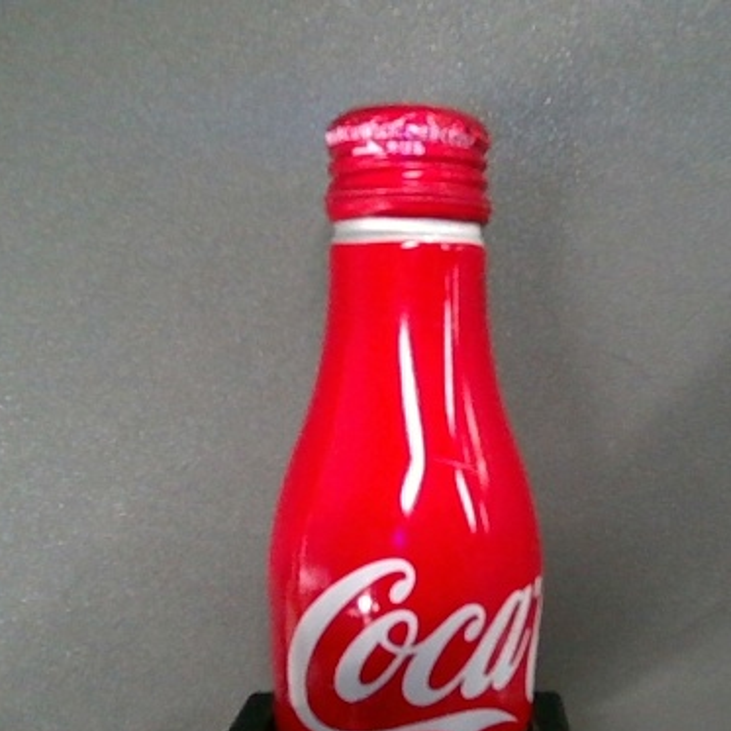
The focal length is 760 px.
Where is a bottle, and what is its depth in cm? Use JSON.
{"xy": [404, 567], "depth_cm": 11.3}
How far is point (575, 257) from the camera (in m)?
0.152
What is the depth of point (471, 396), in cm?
11.7
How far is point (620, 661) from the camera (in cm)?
16.9
